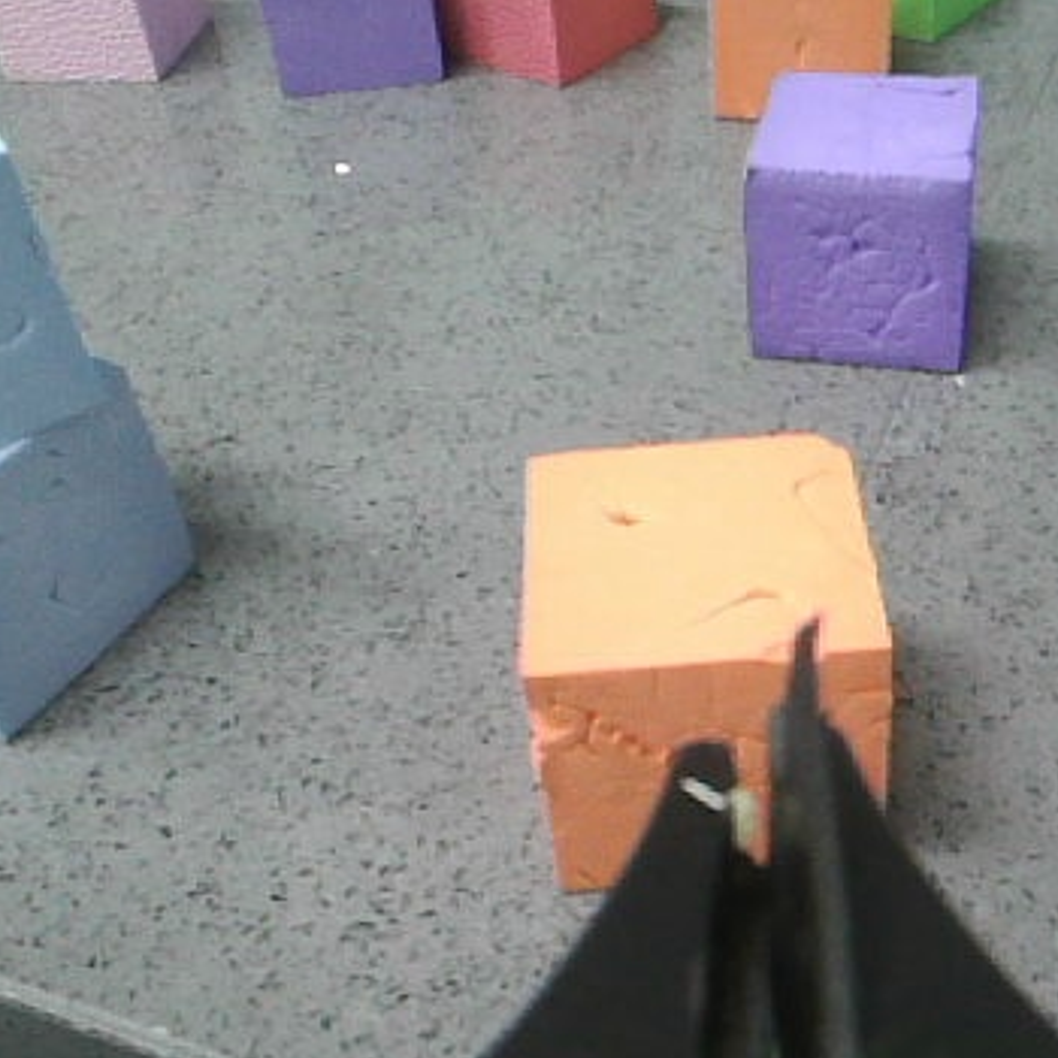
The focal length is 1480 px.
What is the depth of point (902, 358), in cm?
40.9
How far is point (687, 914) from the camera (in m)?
0.086
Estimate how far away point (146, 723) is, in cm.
32.1
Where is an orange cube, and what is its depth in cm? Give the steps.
Position in the image: (681, 560)
Edges: (525, 678), (886, 623)
Size in the image = √((886 - 525)² + (678 - 623)²) = 365 px
Physical size ≈ 6.2 cm
Depth = focal length × physical size / size in the image = 1480 × 6.2 / 365 = 25.1 cm
